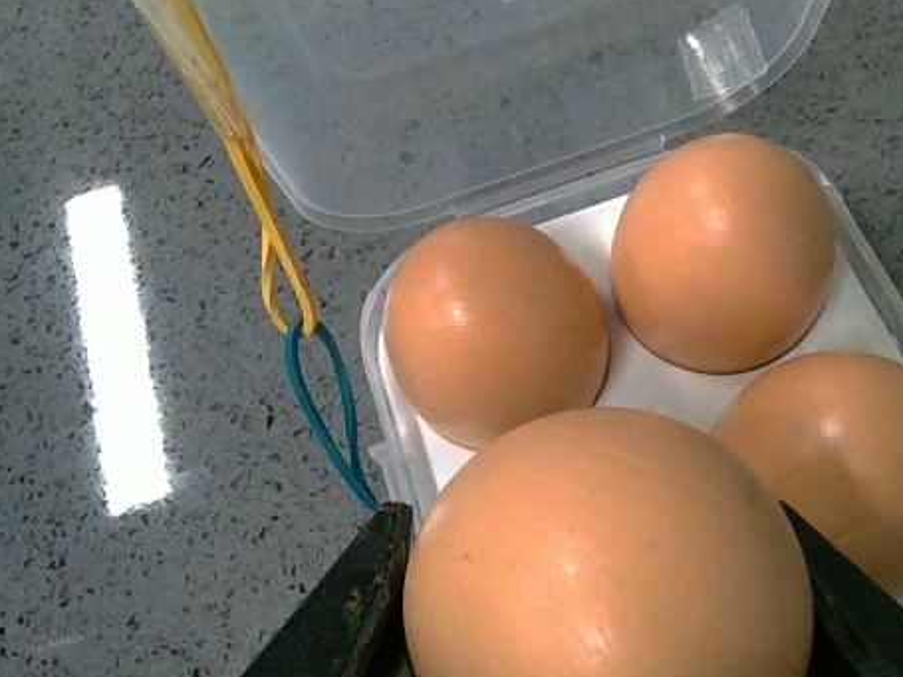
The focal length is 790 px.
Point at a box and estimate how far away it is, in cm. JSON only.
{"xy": [449, 38], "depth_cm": 23.7}
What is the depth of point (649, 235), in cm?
13.7
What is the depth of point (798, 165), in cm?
13.9
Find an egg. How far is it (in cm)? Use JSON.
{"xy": [608, 608], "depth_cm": 6.8}
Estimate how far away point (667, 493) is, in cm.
7.3
